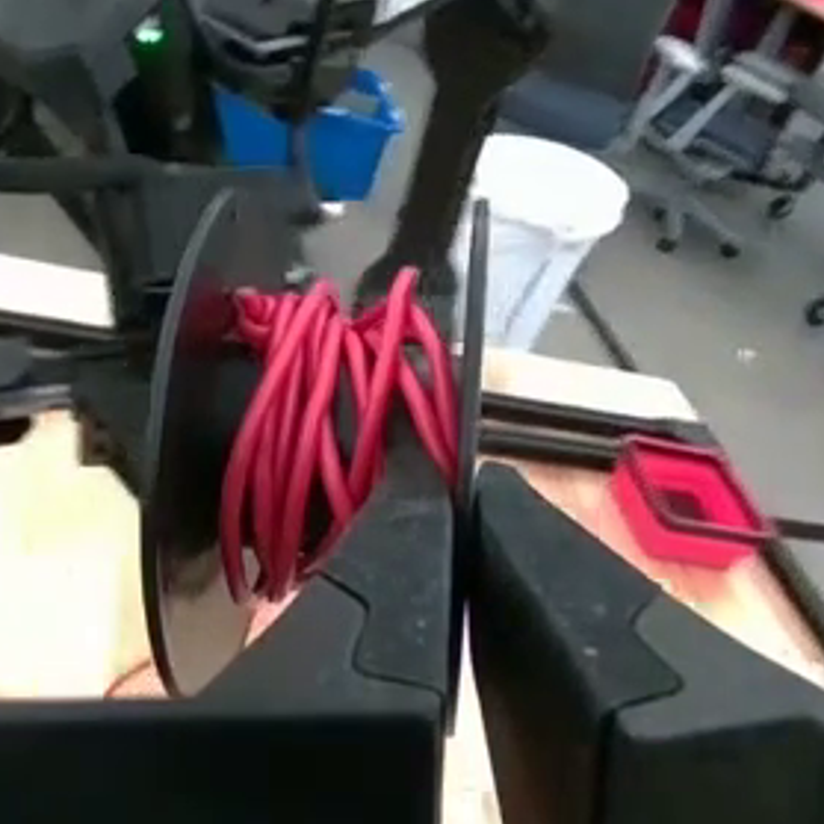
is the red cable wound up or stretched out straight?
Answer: The red cable is wound up in loose loops.
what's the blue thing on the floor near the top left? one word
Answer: Bucket
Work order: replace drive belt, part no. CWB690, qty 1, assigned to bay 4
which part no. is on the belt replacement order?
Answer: CWB690
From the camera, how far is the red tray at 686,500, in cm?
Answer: 87.9cm.
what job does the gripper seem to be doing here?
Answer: Gripping or handling a cable spool
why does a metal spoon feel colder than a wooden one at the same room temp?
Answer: Metal conducts heat away from your hand faster than wood does.
